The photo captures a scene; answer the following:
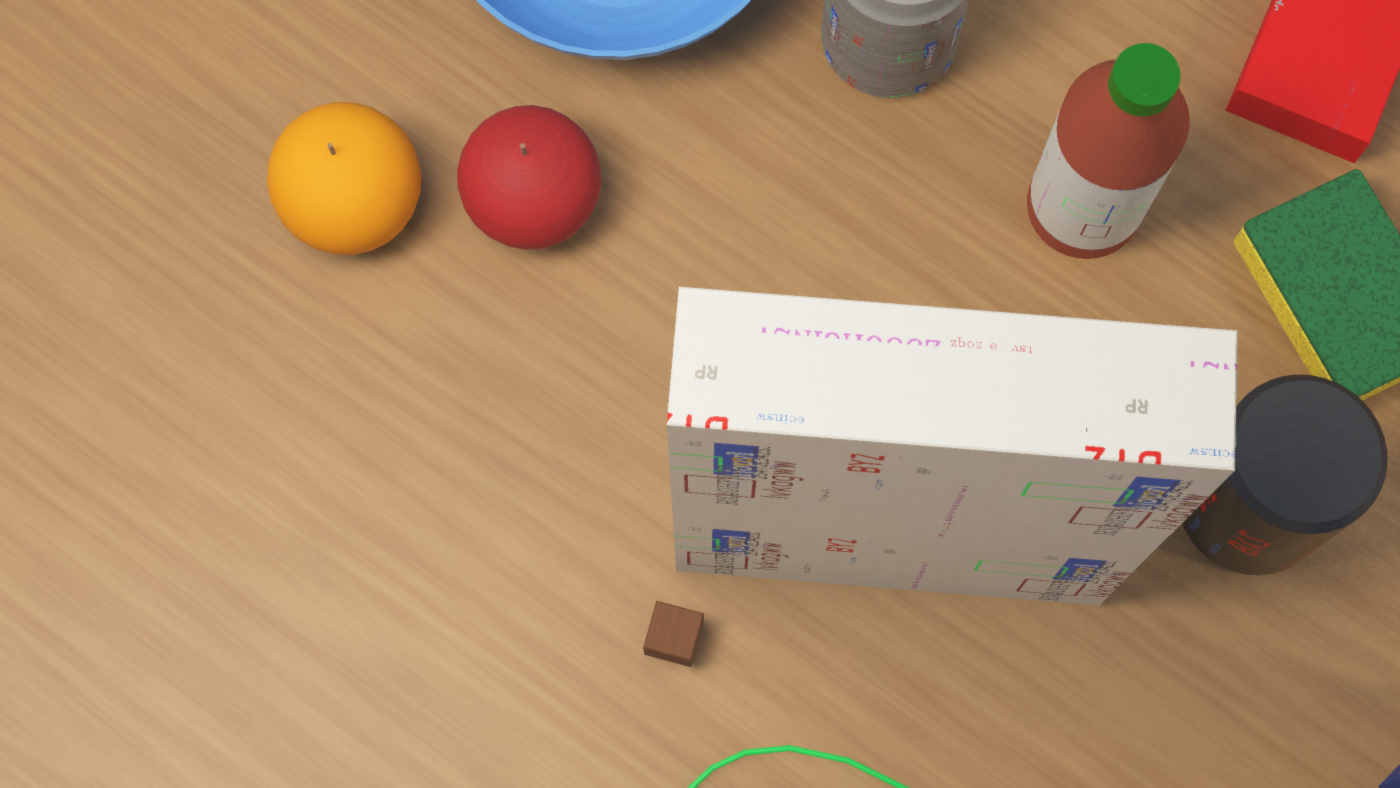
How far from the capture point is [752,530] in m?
0.992

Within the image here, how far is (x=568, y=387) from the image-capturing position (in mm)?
1126

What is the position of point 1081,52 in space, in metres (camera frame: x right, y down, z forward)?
(0.201, -0.180, 1.174)

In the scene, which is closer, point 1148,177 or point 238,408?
point 1148,177

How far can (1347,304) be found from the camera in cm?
110.7

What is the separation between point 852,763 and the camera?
42.28 inches

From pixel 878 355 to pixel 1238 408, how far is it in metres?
0.257

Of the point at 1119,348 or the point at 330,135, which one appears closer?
the point at 1119,348

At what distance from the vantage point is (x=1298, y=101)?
1134 millimetres

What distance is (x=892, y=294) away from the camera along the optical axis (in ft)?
3.737

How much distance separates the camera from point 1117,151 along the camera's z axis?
1020 mm

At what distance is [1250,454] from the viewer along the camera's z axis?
1.004m

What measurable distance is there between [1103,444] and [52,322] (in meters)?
0.576

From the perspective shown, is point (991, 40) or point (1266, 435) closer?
point (1266, 435)

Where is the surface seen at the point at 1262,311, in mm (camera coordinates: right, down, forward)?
(286, -42, 1136)

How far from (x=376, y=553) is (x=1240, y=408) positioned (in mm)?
422

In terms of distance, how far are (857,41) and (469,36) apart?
0.211 m
